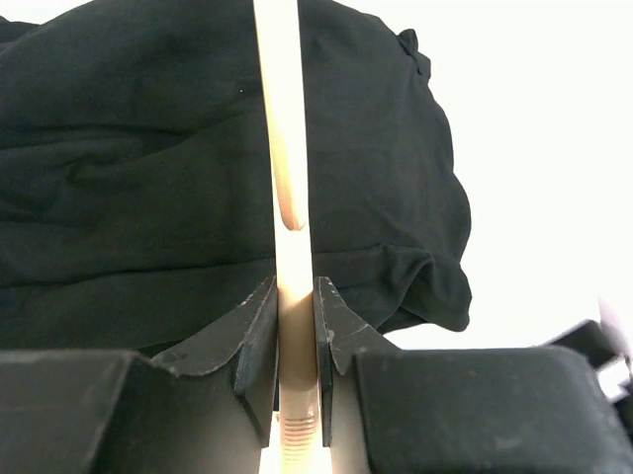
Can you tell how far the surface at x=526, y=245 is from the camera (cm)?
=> 50.5cm
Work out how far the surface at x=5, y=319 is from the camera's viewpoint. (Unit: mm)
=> 211mm
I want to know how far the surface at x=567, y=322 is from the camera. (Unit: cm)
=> 53.9cm
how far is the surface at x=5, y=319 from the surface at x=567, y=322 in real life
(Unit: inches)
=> 24.4in
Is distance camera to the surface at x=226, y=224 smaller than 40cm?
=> yes
